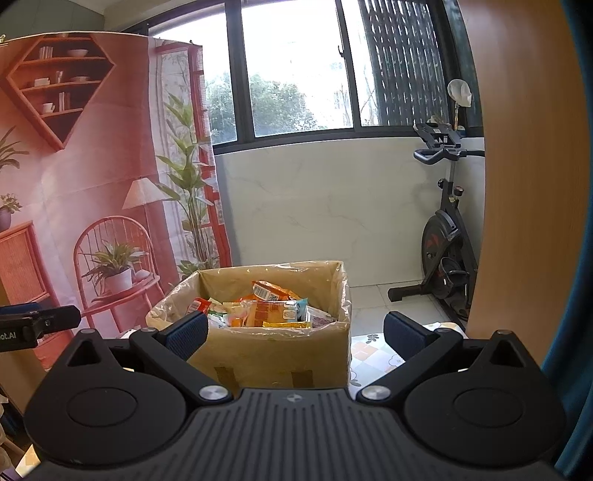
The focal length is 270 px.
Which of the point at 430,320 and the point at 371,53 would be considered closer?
the point at 430,320

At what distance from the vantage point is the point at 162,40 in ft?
3.397

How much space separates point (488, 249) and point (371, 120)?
1.445 metres

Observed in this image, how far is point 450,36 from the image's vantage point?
129.0cm

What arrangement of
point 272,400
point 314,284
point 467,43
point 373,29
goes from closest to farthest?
point 272,400 < point 314,284 < point 467,43 < point 373,29

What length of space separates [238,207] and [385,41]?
1.584 m

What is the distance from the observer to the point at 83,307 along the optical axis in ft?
2.941

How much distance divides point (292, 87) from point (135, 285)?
1.530 meters

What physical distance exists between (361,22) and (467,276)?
1.796 m

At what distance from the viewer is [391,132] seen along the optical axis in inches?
63.68

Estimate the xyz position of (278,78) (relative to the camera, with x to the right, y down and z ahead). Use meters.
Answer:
(-0.112, -1.135, 1.624)

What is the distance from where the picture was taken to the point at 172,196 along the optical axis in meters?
1.276

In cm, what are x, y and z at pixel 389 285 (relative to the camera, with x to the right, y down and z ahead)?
(65.7, 27.2, 182.8)

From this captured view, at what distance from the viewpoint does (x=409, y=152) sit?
155.5cm

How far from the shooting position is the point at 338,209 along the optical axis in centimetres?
171.8

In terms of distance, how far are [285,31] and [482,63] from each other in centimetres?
165.9

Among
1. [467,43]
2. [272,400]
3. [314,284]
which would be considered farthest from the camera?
[467,43]

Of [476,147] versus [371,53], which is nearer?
[476,147]

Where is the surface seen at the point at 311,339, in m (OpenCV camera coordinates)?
(0.020, 0.113, 0.323)

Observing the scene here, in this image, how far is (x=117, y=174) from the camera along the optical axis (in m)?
1.001

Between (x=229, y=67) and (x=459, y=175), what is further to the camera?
(x=229, y=67)

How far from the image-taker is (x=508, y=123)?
0.356 metres

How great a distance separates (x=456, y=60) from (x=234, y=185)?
1800 mm
